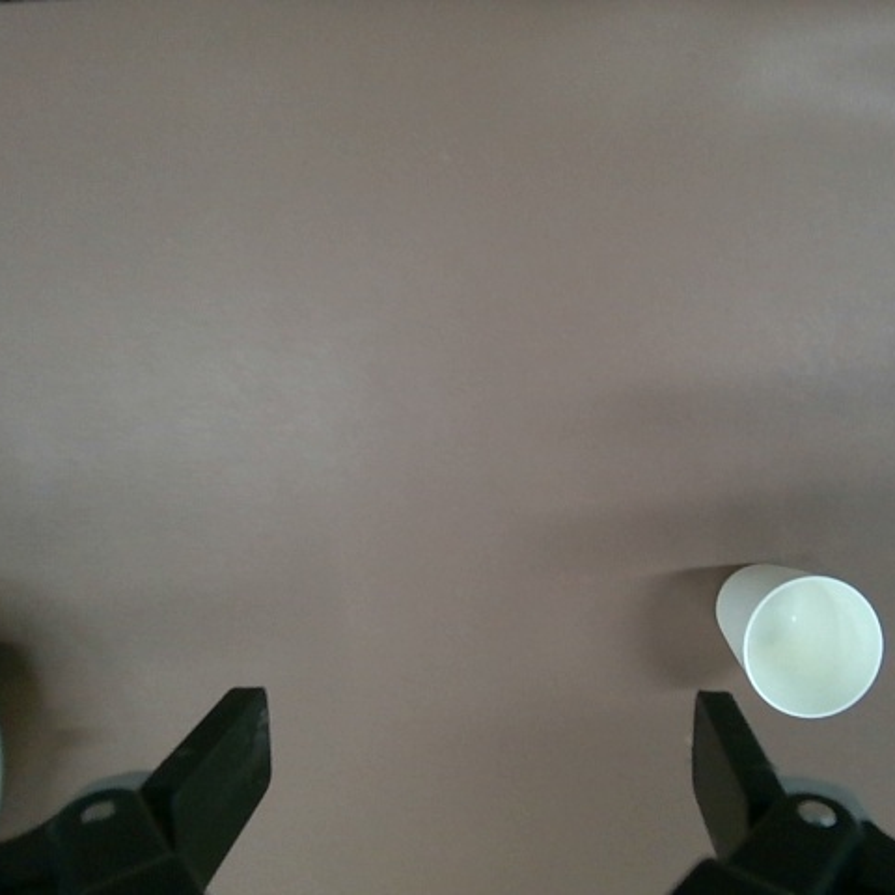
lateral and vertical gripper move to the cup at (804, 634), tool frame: 19 cm right / 8 cm down.
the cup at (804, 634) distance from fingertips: 35 cm.
